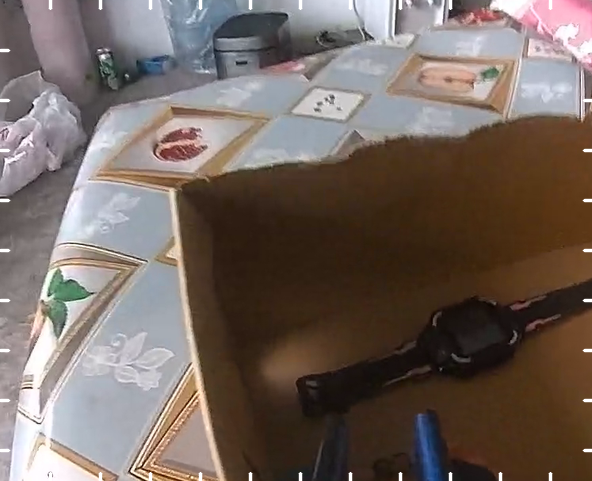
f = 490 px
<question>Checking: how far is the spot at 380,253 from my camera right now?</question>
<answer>I'd say 10.4 inches.</answer>
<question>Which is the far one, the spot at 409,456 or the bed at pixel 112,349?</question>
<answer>It's the bed at pixel 112,349.</answer>
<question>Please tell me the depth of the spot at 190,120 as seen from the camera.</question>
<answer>The camera is 19.2 inches from the spot at 190,120.</answer>
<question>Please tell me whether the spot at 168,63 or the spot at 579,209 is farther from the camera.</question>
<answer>I think the spot at 168,63.</answer>
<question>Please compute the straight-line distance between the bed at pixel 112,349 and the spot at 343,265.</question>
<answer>It's about 6.0 inches.</answer>
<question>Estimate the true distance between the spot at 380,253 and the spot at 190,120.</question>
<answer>roughly 11.9 inches</answer>
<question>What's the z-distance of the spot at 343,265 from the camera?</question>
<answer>I'd say 10.4 inches.</answer>
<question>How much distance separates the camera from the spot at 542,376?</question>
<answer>Somewhere near 9.3 inches.</answer>
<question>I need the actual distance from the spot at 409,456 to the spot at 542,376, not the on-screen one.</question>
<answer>3.5 inches or so.</answer>
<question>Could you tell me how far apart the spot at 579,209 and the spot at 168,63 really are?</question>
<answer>Around 71.9 inches, point to point.</answer>
